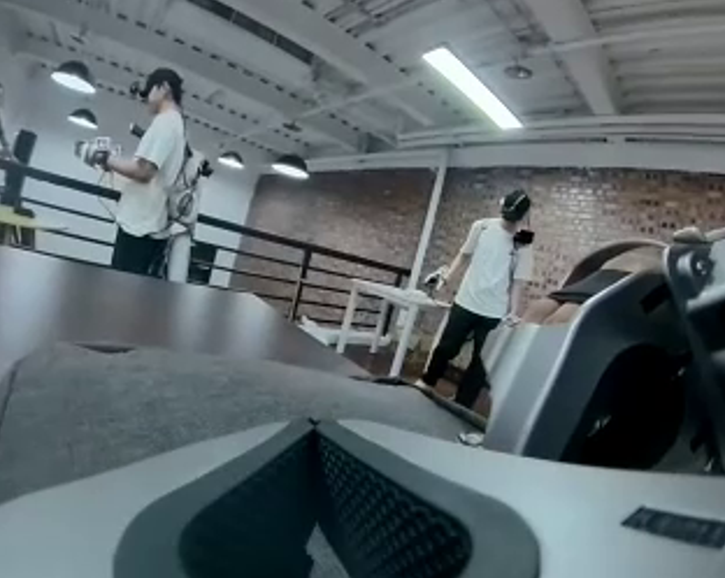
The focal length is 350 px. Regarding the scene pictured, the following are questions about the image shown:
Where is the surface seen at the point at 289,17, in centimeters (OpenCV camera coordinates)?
(-57.1, -232.0, 240.9)

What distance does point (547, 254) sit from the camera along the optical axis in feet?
11.439

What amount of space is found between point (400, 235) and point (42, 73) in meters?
6.023

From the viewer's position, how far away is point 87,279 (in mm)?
708

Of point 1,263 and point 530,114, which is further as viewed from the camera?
point 530,114

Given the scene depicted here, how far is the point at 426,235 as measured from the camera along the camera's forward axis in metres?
4.462

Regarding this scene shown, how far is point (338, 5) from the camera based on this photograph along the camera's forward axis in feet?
8.048

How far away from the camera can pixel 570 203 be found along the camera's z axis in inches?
132.13

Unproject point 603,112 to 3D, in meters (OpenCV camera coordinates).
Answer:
(2.170, -1.466, 2.592)

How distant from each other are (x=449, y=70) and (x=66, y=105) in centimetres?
549.2

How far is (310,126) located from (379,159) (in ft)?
3.875

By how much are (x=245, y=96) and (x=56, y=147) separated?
3.134 meters

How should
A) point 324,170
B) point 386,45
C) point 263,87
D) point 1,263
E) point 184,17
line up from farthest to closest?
point 324,170
point 263,87
point 386,45
point 184,17
point 1,263

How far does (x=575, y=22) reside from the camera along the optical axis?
1727mm

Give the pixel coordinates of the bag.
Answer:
(115,400)

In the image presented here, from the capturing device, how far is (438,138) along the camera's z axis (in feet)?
13.613

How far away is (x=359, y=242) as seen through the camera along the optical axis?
5.365m

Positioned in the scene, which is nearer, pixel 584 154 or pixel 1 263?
pixel 1 263
